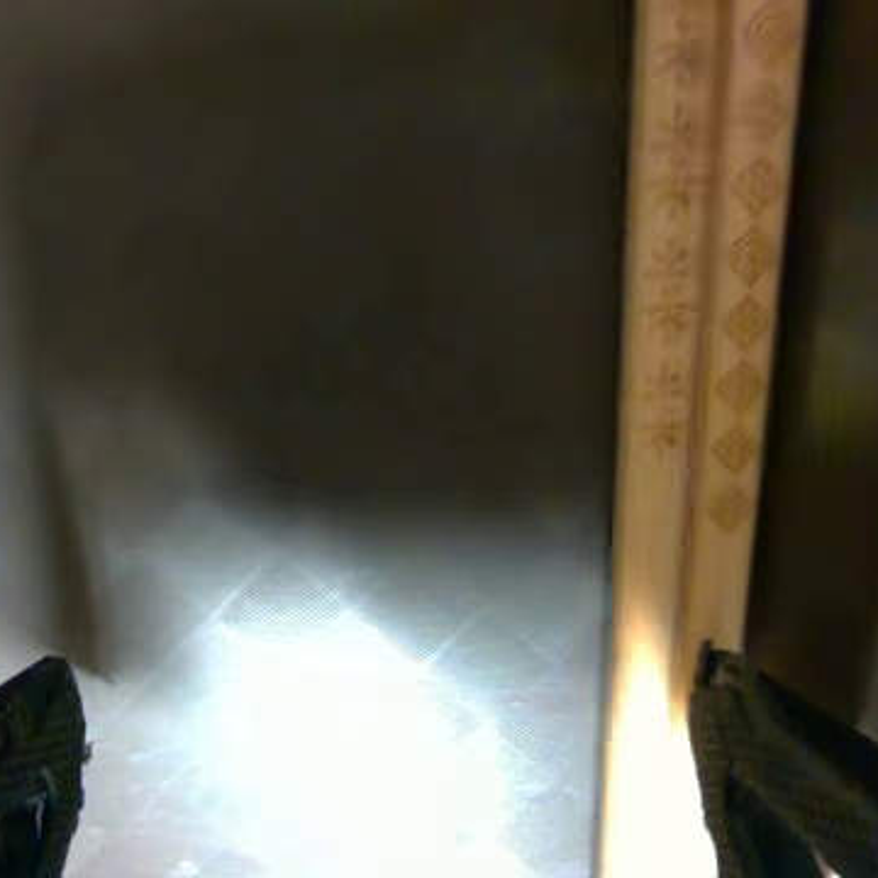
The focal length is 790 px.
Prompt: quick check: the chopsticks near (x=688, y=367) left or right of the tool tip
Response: It's right for the chopsticks near (x=688, y=367).

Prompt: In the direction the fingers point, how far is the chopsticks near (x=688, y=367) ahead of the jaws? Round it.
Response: Roughly 1 centimeter.

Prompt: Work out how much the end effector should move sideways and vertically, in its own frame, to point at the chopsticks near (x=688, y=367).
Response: Move 3.5 cm right and 4.2 cm up.

